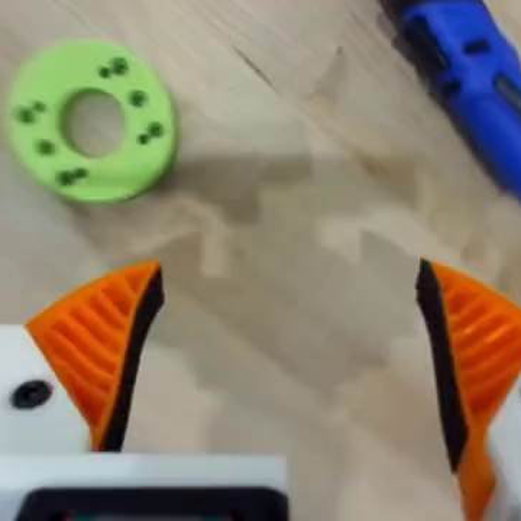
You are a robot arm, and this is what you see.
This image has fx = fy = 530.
Would you say the green disc at (x=90, y=119) is wider than 20 centimeters?
=> No.
how far the screwdriver at (x=485, y=93) from the green disc at (x=90, y=119)
=> Approximately 22.9 centimeters.
What's the depth to the green disc at (x=90, y=119)?
=> Approximately 30.9 centimeters.
